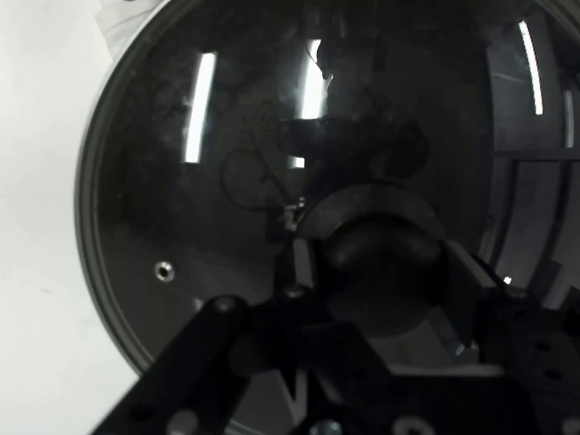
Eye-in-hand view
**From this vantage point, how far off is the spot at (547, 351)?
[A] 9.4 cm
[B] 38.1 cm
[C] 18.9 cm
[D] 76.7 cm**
[A]

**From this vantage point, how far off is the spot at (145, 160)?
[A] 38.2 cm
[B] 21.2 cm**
[B]

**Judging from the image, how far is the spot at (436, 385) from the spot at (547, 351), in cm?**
2.5 cm.

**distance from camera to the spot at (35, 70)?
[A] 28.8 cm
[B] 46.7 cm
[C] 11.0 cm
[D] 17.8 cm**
[A]

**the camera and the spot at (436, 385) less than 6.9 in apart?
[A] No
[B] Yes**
[B]

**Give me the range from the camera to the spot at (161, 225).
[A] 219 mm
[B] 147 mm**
[A]

